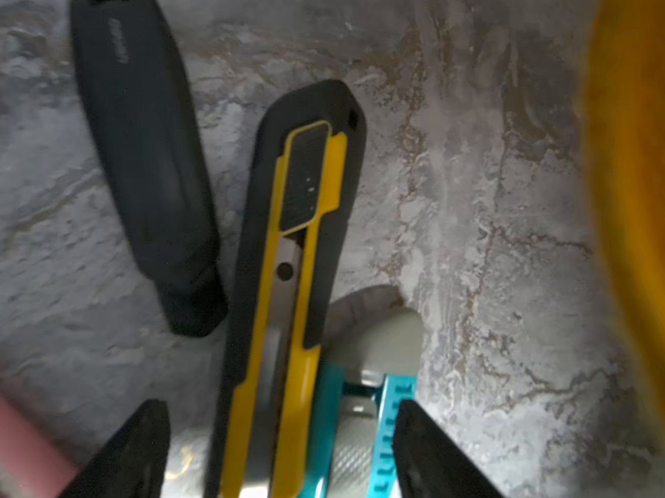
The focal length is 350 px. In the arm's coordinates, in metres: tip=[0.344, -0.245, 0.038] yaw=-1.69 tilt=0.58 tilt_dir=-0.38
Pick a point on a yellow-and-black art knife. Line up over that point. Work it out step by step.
Yellow-and-black art knife: at (293, 231)
Spot straight below the gripper: (279, 410)
Error right in the picture ~ 0.005 m
Error up in the picture ~ 0.050 m
Picture right, in the arm's axes = (cos(yaw), sin(yaw)) = (cos(-1.69), sin(-1.69)) = (-0.119, -0.993)
Picture up, in the arm's axes = (-sin(yaw), cos(yaw)) = (0.993, -0.119)
Move = error right * picture right + error up * picture up = 0.005 * (-0.119, -0.993) + 0.050 * (0.993, -0.119) = (0.049, -0.011) m
Target = tip + move = (0.344, -0.245) + (0.049, -0.011) = (0.393, -0.256) m
Length of the move = sqrt(0.049**2 + (-0.011)**2) = 0.050 m
Lined up to begin with (within 0.02 m)? 0.050 >= 0.02, so no
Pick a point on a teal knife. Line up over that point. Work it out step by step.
Teal knife: at (358, 441)
Spot straight below the gripper: (279, 410)
Error right in the picture ~ 0.025 m
Error up in the picture ~ -0.011 m
Picture right, in the arm's axes = (cos(yaw), sin(yaw)) = (cos(-1.69), sin(-1.69)) = (-0.119, -0.993)
Picture up, in the arm's axes = (-sin(yaw), cos(yaw)) = (0.993, -0.119)
Move = error right * picture right + error up * picture up = 0.025 * (-0.119, -0.993) + (-0.011) * (0.993, -0.119) = (-0.014, -0.024) m
Target = tip + move = (0.344, -0.245) + (-0.014, -0.024) = (0.330, -0.269) m
Length of the move = sqrt((-0.014)**2 + (-0.024)**2) = 0.028 m
Lined up to begin with (within 0.02 m)? 0.028 >= 0.02, so no
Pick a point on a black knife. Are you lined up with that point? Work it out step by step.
Black knife: at (140, 144)
Spot straight below the gripper: (279, 410)
Error right in the picture ~ -0.040 m
Error up in the picture ~ 0.074 m
Picture right, in the arm's axes = (cos(yaw), sin(yaw)) = (cos(-1.69), sin(-1.69)) = (-0.119, -0.993)
Picture up, in the arm's axes = (-sin(yaw), cos(yaw)) = (0.993, -0.119)
Move = error right * picture right + error up * picture up = -0.040 * (-0.119, -0.993) + 0.074 * (0.993, -0.119) = (0.078, 0.031) m
Target = tip + move = (0.344, -0.245) + (0.078, 0.031) = (0.422, -0.214) m
Length of the move = sqrt(0.078**2 + 0.031**2) = 0.084 m
Lined up (within 0.02 m)? 0.084 >= 0.02, so no
